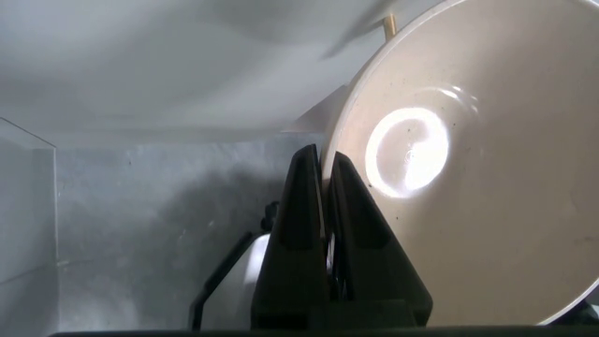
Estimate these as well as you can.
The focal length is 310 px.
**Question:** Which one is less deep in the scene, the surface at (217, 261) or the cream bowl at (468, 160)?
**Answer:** the cream bowl at (468, 160)

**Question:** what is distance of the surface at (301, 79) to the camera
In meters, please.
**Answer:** 0.366m, roughly.

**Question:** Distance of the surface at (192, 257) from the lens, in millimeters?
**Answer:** It's about 714mm away.

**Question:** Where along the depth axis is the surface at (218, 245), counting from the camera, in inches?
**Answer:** It's about 29.1in away.

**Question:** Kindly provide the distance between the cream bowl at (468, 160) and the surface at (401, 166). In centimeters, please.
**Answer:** My estimate is 4.2cm.

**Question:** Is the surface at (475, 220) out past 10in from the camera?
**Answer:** No

